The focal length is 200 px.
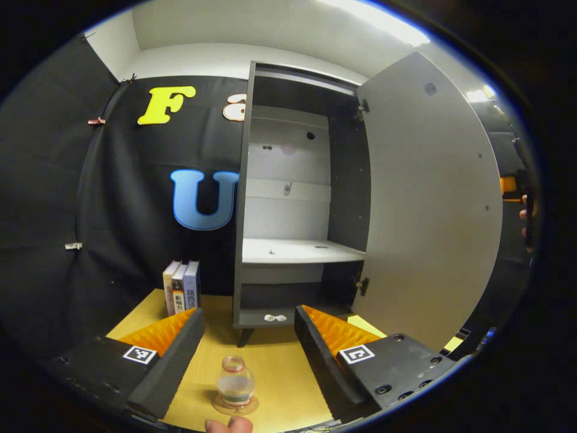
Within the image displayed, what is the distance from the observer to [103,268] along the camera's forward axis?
580 millimetres

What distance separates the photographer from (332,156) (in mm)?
777

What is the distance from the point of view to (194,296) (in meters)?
0.453

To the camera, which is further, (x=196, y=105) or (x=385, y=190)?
(x=196, y=105)

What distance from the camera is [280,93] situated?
563 millimetres

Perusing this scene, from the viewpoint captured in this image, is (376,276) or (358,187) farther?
(358,187)

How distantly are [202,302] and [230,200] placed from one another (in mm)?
536

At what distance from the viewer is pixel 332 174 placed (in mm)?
780

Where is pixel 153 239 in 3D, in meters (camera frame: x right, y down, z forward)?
(-0.599, 0.117, 0.704)

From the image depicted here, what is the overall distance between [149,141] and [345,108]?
88.7cm

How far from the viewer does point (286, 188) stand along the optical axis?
0.738 m

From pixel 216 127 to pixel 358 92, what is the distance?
0.672 m

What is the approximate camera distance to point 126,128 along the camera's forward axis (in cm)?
60.8

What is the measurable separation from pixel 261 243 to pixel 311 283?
31.1 centimetres

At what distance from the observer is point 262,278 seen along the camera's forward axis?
71.7 cm

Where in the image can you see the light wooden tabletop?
[280, 372]

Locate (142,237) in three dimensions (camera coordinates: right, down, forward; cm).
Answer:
(-64.8, 10.7, 67.5)
